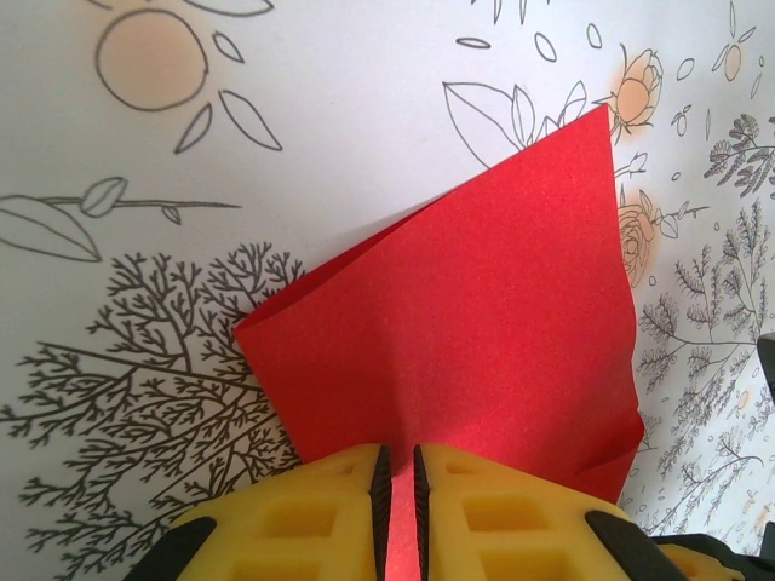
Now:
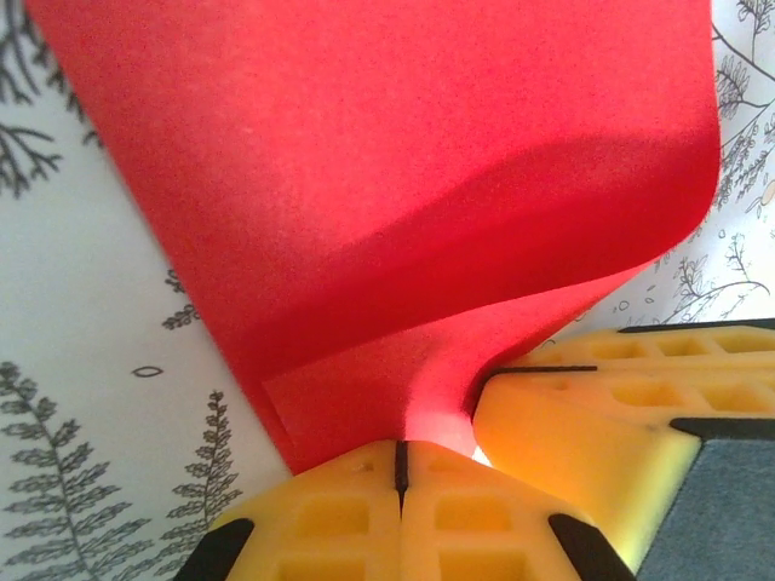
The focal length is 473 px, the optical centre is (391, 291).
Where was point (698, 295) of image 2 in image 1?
[698, 482]
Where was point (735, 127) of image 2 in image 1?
[708, 378]
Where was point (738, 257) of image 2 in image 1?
[726, 447]
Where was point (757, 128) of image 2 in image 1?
[724, 371]
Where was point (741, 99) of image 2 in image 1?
[709, 363]
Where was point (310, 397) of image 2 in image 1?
moved
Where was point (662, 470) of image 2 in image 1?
out of view
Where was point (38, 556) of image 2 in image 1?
out of view
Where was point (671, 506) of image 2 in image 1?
out of view
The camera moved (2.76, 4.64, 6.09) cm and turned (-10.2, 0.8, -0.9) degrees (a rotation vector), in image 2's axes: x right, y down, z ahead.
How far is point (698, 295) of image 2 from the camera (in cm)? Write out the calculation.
In image 1: (698, 482)
Lens distortion: small
With the camera's turn undone = (698, 482) rotated by (10.2, -0.8, 0.9) degrees = (671, 393)
Disparity in y = 393 - 295 = 98 px
Pixels from centre = 393 - 291 = 102 px
Depth = (focal length · move down - pixels from centre · move ahead) / disparity = (473 · 4.64 - 102 · 6.09) / 98 = (2194.72 - 621.18) / 98 = 1573.54 / 98 = 16.1 cm
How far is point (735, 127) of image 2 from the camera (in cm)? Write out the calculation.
In image 1: (708, 378)
Lens distortion: small
With the camera's turn undone = (708, 378) rotated by (10.2, -0.8, 0.9) degrees = (692, 297)
Disparity in y = 297 - 127 = 170 px
Pixels from centre = 297 - 291 = 6 px
Depth = (focal length · move down - pixels from centre · move ahead) / disparity = (473 · 4.64 - 6 · 6.09) / 170 = (2194.72 - 36.54) / 170 = 2158.18 / 170 = 12.7 cm
